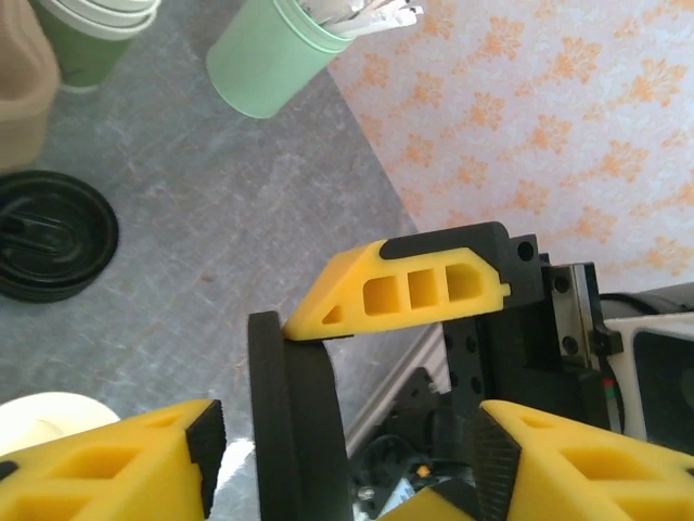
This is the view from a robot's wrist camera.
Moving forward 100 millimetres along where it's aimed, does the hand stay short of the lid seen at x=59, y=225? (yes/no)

yes

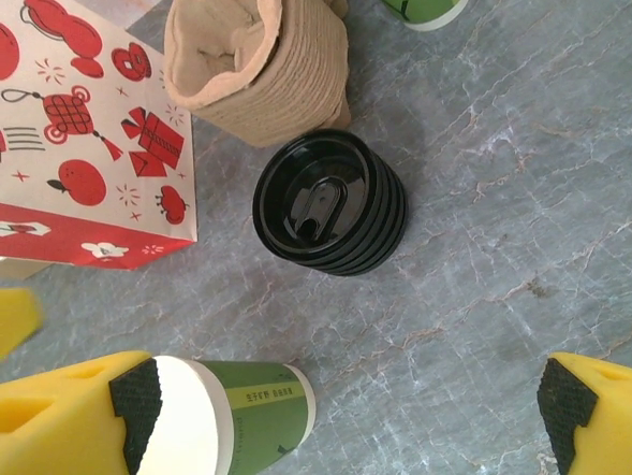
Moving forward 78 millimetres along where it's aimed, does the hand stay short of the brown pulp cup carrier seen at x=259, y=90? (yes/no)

yes

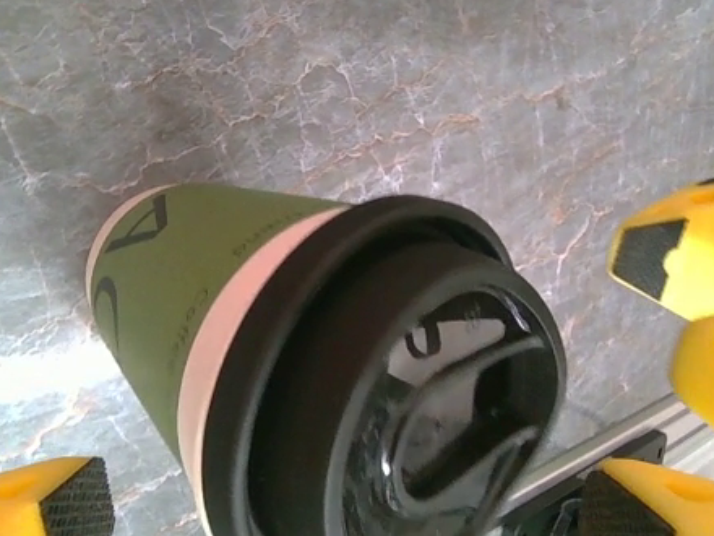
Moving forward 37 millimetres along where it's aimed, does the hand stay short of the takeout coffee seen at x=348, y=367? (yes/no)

no

